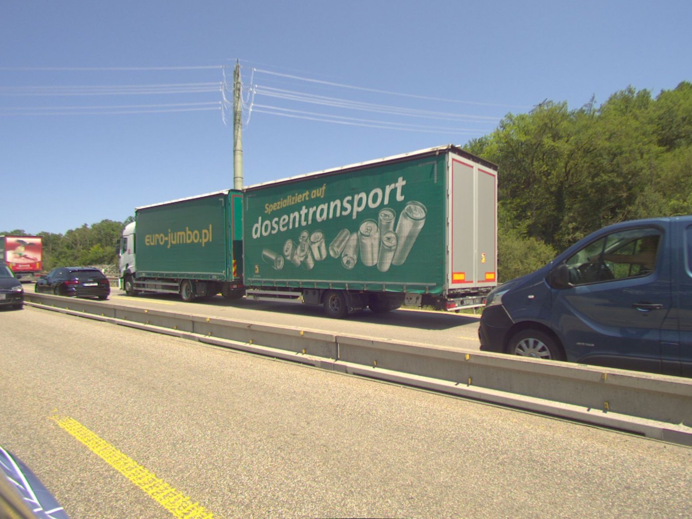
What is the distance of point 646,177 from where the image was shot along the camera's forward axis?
46.2 metres

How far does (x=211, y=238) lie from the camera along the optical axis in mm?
15788

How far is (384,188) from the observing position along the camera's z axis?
1047cm

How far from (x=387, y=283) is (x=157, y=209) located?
12.6m

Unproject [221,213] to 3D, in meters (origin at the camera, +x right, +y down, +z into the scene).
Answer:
(-4.37, -1.57, 15.37)

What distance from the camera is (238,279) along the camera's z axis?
48.2ft

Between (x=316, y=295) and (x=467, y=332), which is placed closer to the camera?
(x=467, y=332)

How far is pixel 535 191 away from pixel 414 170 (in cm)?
319

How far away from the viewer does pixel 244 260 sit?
14513 millimetres

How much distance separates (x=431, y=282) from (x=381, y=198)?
2406 mm

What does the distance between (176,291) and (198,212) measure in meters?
3.82

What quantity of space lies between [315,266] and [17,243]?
36052 millimetres

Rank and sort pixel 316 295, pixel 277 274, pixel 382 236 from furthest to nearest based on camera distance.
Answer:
pixel 277 274 > pixel 316 295 > pixel 382 236

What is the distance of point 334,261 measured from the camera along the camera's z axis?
11.6 meters

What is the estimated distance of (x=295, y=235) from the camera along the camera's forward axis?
12667mm

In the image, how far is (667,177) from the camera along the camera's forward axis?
138 ft

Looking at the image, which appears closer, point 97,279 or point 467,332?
point 467,332

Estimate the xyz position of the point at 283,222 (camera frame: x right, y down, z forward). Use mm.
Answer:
(-1868, -1083, 13082)

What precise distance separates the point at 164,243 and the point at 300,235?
8.53 m

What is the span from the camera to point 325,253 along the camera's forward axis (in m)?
11.9

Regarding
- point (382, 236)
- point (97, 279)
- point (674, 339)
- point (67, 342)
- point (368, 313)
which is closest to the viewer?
point (674, 339)

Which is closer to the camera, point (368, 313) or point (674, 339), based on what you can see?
point (674, 339)

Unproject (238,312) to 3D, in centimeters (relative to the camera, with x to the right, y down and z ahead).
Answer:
(-347, 166, 1406)
